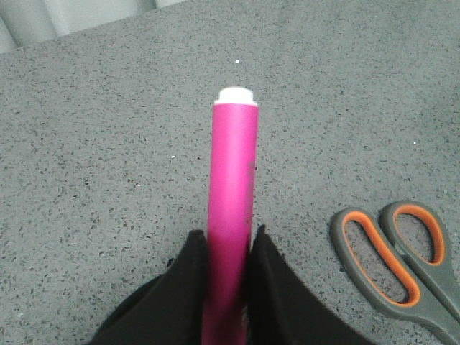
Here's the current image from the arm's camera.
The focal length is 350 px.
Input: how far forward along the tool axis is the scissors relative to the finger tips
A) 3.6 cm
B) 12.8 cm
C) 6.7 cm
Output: C
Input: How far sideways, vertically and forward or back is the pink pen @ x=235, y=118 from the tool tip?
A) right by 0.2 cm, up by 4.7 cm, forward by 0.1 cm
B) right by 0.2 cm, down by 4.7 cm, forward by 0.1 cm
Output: A
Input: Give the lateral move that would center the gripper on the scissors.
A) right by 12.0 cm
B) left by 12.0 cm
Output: A
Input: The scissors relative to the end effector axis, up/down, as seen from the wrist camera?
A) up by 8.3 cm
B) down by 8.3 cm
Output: B
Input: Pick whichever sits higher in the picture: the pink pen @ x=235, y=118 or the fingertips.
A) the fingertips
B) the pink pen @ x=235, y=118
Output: B
